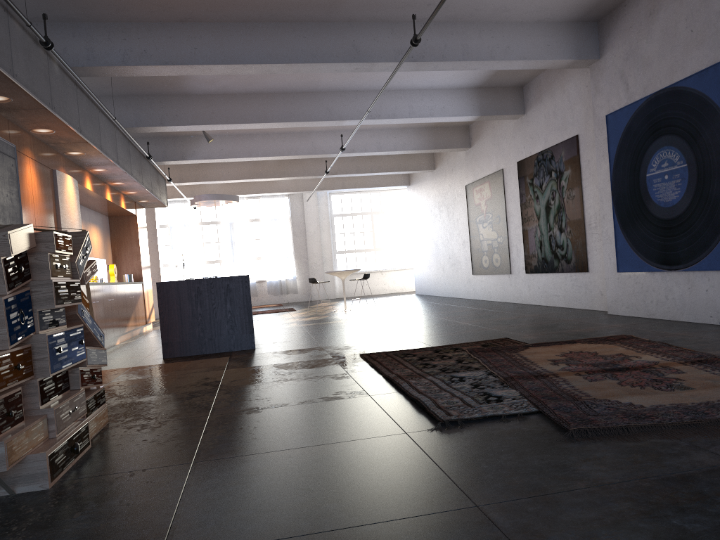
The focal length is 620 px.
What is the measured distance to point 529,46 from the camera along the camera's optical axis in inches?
322

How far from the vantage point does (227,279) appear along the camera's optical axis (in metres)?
7.96

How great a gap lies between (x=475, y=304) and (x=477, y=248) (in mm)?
1863

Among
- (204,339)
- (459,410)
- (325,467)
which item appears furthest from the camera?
(204,339)

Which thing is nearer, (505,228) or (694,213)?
(694,213)

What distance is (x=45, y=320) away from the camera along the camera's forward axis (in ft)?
11.1

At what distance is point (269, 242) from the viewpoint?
70.6ft

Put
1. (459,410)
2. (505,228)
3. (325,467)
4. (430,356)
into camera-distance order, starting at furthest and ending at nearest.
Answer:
(505,228), (430,356), (459,410), (325,467)

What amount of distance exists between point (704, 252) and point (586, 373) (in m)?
3.27

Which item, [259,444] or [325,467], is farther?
[259,444]

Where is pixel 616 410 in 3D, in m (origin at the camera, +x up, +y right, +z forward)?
(-0.68, 1.24, 3.35)

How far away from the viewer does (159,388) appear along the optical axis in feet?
18.1

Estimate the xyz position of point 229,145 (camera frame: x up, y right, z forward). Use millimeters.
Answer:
(2885, -3291, 13043)

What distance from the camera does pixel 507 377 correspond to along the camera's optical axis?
4492 mm

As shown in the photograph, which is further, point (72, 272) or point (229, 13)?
point (229, 13)

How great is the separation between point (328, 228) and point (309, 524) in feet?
65.7

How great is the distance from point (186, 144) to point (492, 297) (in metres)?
7.23

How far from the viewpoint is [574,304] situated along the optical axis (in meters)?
10.1

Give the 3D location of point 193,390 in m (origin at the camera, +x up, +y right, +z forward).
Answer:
(-0.90, -1.63, 5.26)

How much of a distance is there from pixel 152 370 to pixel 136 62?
354 centimetres

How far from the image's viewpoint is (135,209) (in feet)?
42.2

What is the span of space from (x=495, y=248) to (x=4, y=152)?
987cm

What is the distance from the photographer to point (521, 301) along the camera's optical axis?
12.1 meters
